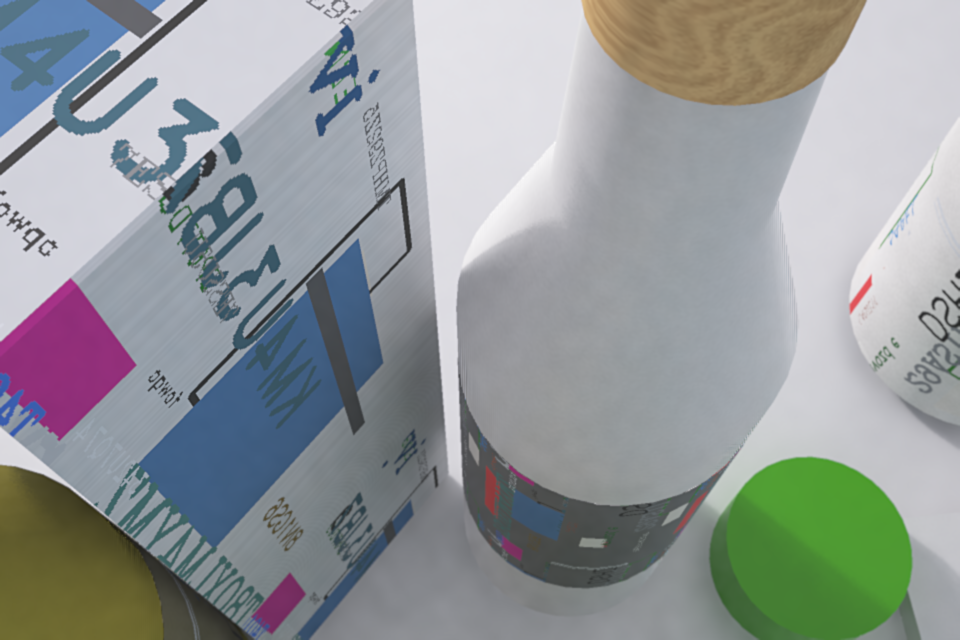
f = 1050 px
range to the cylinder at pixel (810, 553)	281 millimeters
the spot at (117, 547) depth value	179 millimeters
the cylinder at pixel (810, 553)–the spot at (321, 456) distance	144 millimeters
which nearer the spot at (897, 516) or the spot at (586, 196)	The spot at (586, 196)
